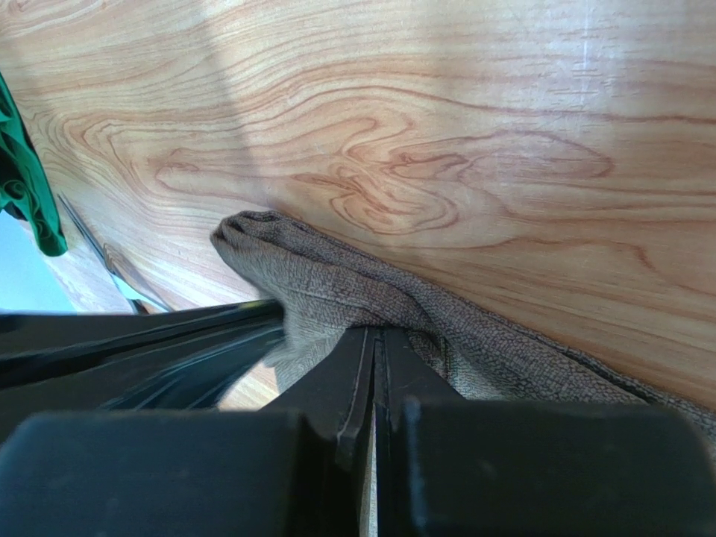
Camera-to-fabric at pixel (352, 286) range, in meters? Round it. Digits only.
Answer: 0.14
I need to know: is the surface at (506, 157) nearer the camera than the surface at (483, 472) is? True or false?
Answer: false
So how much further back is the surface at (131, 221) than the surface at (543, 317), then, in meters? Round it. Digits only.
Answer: 0.19
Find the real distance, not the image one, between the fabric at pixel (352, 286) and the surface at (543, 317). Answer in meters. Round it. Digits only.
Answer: 0.05
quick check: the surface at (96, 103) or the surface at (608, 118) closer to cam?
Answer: surface at (608, 118)
